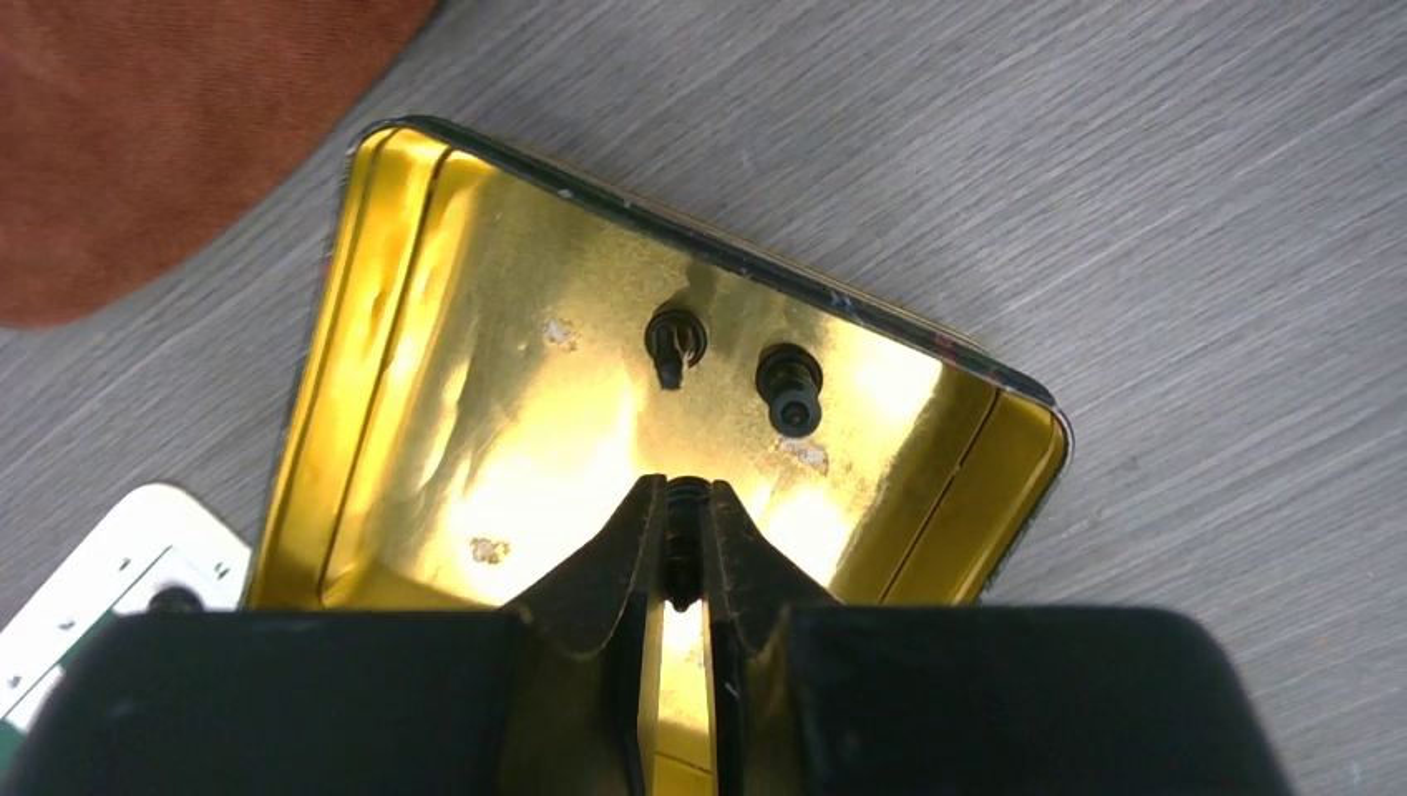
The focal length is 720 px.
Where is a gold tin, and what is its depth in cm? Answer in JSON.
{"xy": [485, 415], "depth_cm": 21.8}
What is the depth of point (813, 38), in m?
0.18
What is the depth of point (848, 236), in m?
0.20
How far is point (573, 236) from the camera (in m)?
0.20
